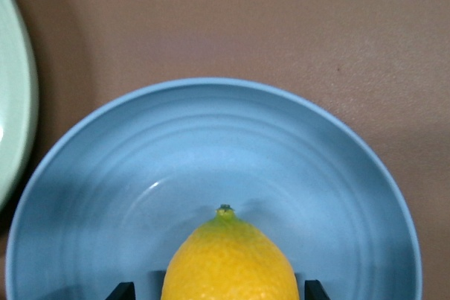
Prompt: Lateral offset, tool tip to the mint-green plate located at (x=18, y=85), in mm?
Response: left by 93 mm

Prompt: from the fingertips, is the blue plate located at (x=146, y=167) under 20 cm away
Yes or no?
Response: yes

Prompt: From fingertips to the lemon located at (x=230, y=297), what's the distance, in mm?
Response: 67 mm

